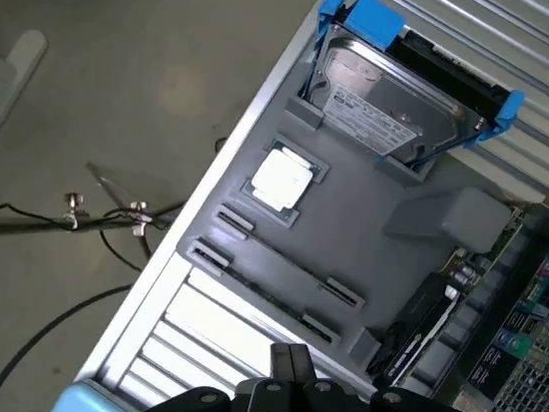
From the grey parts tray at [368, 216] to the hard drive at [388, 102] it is 13.4cm.
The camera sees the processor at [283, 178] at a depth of 33.5cm.
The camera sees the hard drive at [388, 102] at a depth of 23.7cm.
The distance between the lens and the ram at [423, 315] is 27.3cm.
